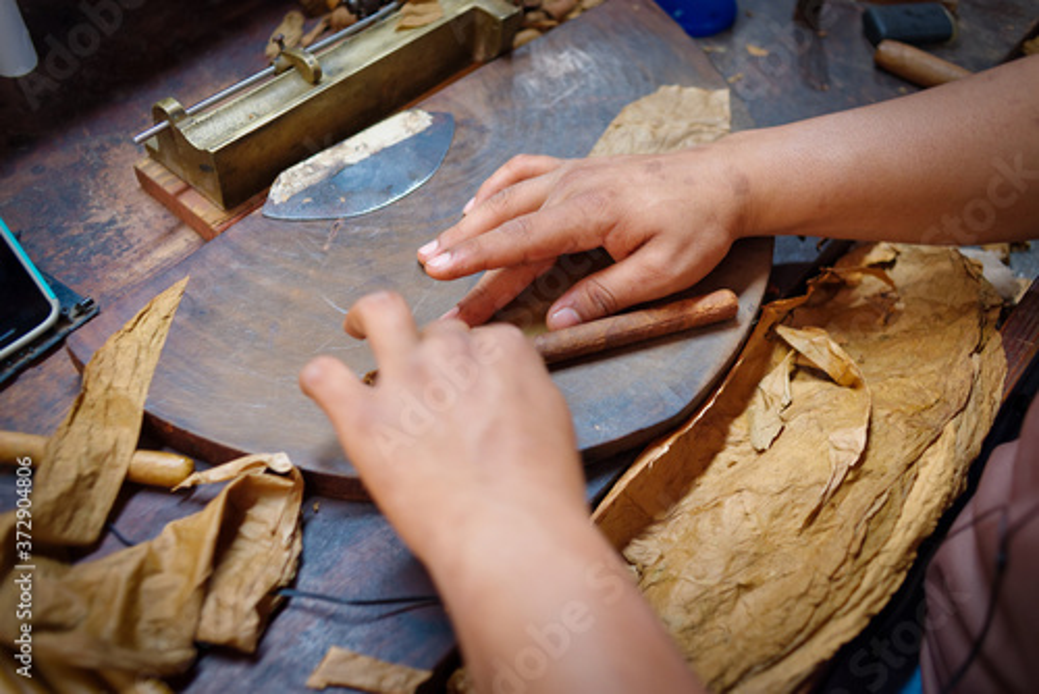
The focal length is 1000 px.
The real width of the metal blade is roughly 4.0 cm.
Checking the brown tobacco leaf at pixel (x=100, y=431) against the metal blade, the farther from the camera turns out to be the metal blade.
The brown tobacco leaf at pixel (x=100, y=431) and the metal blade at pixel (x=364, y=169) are 19.2 cm apart.
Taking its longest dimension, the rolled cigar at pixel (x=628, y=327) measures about 18.0 cm.
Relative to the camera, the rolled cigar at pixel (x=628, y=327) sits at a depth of 47.2 cm.
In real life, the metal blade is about 11.1 cm long.
